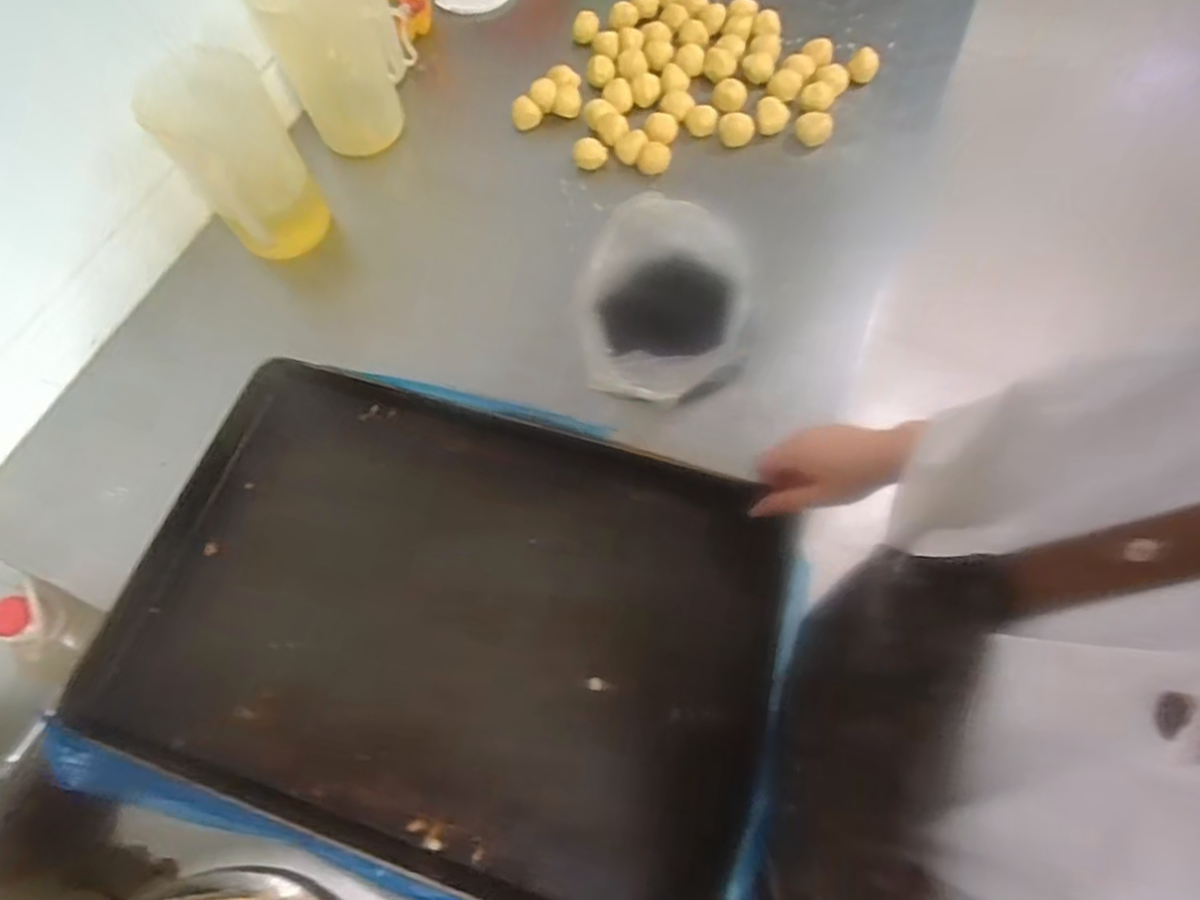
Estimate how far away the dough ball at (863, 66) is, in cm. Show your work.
Opposite edges: (863, 46), (863, 85)
True size: about 5.3 cm
Apparent size = 85 - 46 = 39 px
Focal length: about 650 px
Distance = focal length * true size / apparent size = 650 * 5.3 / 39 = 88.3 cm
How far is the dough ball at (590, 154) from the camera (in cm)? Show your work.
Opposite edges: (572, 154), (609, 154)
True size: about 4.9 cm
Apparent size = 609 - 572 = 37 px
Distance = focal length * true size / apparent size = 650 * 4.9 / 37 = 86.1 cm
